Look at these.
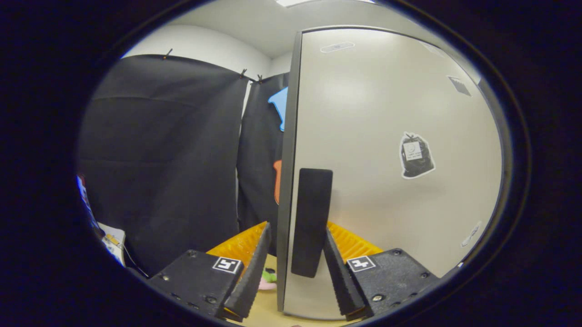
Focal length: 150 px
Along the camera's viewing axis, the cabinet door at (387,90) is 11.7 cm out.
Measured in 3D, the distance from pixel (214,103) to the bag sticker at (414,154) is 103.4 cm.
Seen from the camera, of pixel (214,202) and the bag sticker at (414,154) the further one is pixel (214,202).
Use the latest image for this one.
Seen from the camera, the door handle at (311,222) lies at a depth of 11.7 cm.
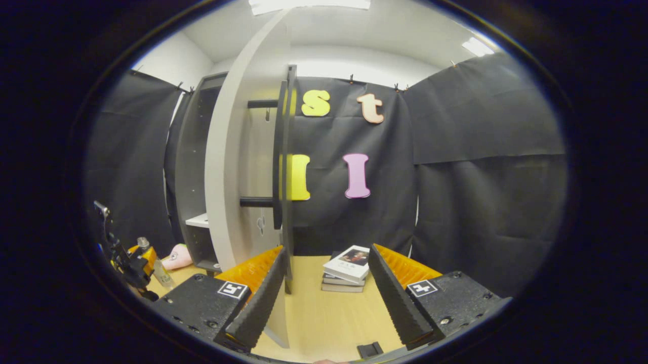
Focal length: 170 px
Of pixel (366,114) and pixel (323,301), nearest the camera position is pixel (323,301).
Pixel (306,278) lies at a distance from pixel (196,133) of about 80.7 cm.
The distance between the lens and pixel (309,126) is 95.6 cm.
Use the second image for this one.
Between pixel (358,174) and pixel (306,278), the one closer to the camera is pixel (306,278).
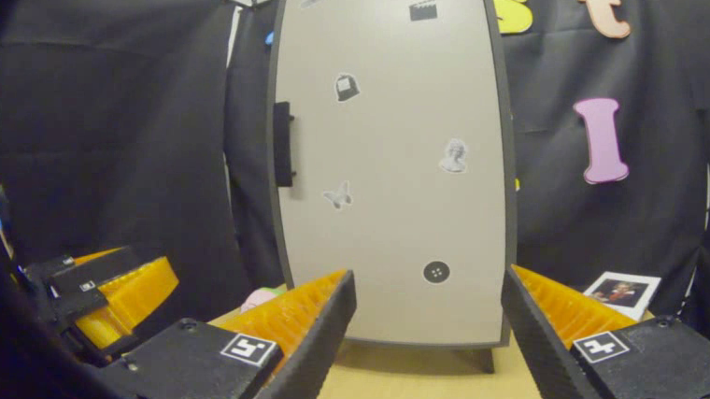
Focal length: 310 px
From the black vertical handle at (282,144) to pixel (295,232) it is 16.3 cm.
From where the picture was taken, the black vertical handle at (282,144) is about 45.2 cm away.
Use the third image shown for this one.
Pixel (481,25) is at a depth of 33.5 cm.
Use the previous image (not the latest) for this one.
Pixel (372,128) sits 99.9 cm from the camera.
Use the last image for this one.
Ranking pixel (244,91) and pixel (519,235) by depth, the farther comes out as pixel (244,91).
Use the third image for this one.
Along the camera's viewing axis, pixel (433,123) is 38.7 cm out.
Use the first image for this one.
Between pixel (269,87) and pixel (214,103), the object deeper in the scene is pixel (269,87).
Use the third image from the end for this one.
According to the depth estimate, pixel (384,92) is 11.9 cm from the camera.
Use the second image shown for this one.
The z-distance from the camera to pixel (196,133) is 41.0 cm.
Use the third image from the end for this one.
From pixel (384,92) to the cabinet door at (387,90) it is 0.6 cm.
